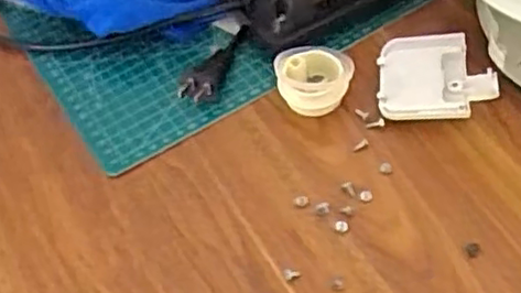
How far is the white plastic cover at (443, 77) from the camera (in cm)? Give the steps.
Opposite edges: (378, 76), (497, 76)
Real span: about 8.4 cm
Span in pixels = 497 - 378 = 119 px
Focal length: about 710 px
Distance = focal length * real span / span in pixels = 710 * 8.4 / 119 = 50.1 cm
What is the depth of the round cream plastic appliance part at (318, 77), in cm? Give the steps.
Opposite edges: (274, 71), (354, 71)
Real span: about 5.6 cm
Span in pixels = 354 - 274 = 80 px
Distance = focal length * real span / span in pixels = 710 * 5.6 / 80 = 49.7 cm
